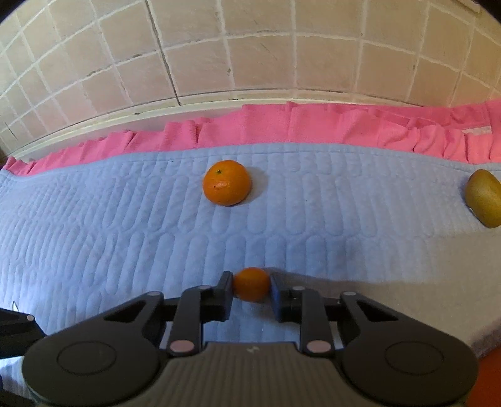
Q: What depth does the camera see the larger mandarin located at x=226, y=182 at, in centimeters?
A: 19.0
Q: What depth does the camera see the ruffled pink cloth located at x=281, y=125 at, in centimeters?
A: 24.1
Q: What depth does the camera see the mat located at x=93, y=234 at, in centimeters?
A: 20.4
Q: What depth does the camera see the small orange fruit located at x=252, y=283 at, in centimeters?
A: 13.4
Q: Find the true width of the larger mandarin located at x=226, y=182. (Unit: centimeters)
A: 4.2
